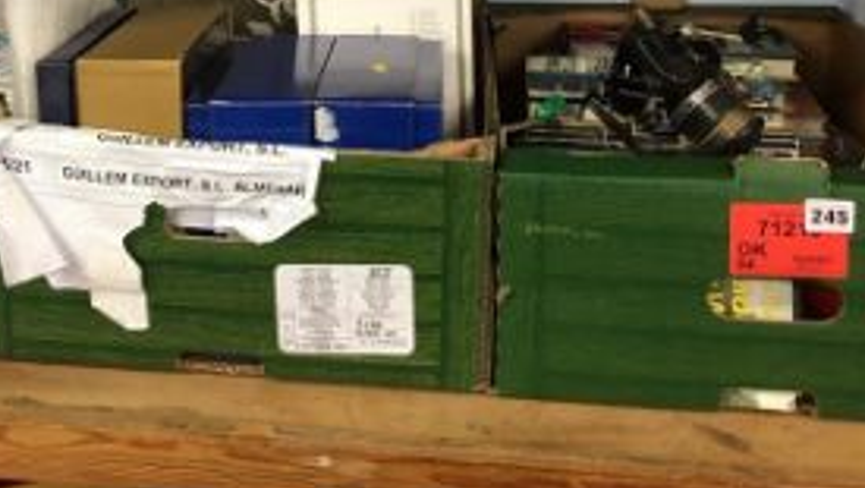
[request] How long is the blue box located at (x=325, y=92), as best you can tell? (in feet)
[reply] About 0.6 feet.
